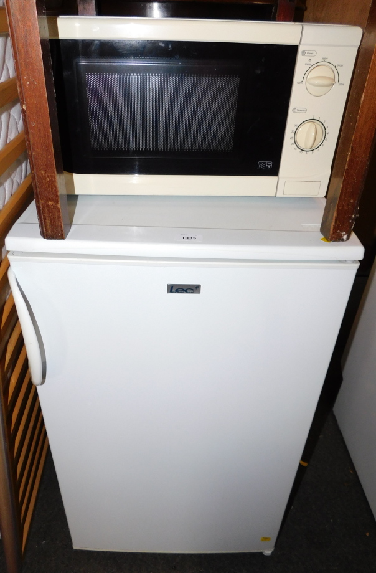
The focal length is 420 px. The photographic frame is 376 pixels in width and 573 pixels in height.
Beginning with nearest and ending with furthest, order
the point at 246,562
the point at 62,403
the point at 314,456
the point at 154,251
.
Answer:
1. the point at 154,251
2. the point at 62,403
3. the point at 246,562
4. the point at 314,456

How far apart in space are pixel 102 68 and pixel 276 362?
0.65m

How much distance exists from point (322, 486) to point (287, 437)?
599mm

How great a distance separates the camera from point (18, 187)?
1.01 metres

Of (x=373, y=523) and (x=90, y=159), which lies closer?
(x=90, y=159)

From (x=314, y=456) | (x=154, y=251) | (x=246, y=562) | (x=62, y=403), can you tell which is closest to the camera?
(x=154, y=251)

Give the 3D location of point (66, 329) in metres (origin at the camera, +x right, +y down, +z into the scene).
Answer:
(-0.23, 0.08, 0.82)

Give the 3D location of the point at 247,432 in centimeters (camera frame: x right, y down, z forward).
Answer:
(14, 34, 98)

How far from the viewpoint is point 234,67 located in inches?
30.2

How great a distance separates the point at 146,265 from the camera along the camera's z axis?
2.44ft

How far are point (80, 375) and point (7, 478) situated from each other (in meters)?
0.32

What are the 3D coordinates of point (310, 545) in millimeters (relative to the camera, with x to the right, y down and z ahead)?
(371, 784, 1286)

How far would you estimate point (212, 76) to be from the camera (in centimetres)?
78

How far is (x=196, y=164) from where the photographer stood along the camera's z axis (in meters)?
0.85

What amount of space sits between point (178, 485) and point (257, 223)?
0.69 m

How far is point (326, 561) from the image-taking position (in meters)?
1.25

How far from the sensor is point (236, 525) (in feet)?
3.81

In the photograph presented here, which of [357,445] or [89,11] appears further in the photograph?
[357,445]

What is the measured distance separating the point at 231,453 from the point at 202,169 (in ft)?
2.16

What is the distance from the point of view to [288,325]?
0.83 meters

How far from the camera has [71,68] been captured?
0.75 meters

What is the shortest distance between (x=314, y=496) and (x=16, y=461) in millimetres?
960

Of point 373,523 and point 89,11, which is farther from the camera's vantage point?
point 373,523
